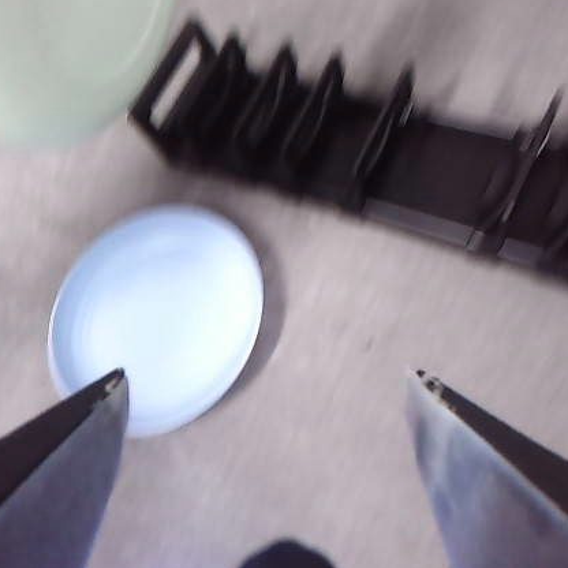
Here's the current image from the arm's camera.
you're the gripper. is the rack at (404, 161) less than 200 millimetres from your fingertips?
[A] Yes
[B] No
B
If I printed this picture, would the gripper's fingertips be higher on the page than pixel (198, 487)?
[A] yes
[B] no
A
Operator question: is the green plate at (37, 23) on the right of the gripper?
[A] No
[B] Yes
A
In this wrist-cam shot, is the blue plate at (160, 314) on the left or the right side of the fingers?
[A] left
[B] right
A
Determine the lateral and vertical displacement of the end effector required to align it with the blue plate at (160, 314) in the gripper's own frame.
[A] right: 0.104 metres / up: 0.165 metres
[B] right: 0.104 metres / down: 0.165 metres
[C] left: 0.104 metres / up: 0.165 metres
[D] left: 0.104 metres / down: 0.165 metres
D
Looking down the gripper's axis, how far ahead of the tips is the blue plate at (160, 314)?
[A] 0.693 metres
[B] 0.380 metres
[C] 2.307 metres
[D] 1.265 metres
B
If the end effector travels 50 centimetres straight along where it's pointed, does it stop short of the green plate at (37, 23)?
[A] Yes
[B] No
B
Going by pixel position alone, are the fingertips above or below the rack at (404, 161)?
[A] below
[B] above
A
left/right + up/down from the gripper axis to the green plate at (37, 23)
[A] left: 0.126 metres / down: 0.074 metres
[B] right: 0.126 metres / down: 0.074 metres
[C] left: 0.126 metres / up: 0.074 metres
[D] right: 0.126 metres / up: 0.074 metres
C
